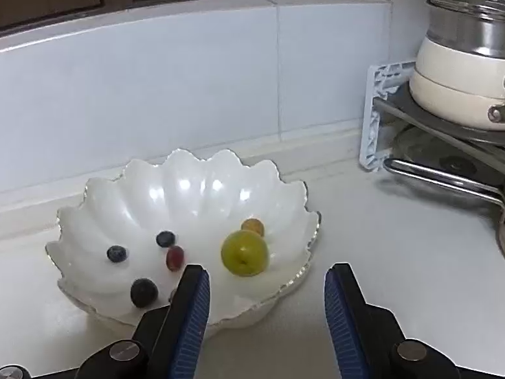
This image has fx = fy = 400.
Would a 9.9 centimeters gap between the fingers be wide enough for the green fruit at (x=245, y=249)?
Yes
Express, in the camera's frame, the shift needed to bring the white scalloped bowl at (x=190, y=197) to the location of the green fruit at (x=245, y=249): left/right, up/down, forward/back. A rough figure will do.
Right 8 centimeters, down 4 centimeters and back 11 centimeters
